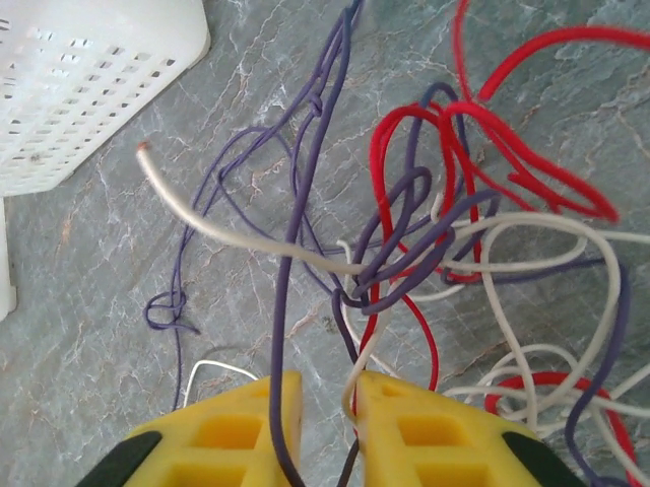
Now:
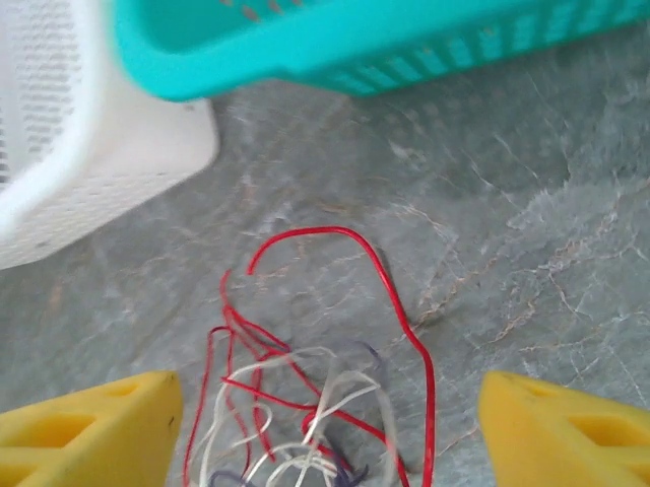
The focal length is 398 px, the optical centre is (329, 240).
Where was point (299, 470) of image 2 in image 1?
hidden
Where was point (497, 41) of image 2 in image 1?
out of view
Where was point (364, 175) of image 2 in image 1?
[369, 33]
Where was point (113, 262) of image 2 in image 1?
[114, 185]
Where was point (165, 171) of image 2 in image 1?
[144, 54]
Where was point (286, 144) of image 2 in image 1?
[282, 18]
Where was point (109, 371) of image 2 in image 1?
[111, 301]
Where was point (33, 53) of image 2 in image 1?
out of view
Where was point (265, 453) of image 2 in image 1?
hidden
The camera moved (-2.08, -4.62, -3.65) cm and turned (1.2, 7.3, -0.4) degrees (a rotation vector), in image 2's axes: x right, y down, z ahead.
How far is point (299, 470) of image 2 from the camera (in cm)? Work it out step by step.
Match in image 1: hidden, so can't triangulate
Depth by eye: about 20.2 cm
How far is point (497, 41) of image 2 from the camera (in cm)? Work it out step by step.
Match in image 1: out of view, so can't triangulate
Depth by eye: about 13.7 cm
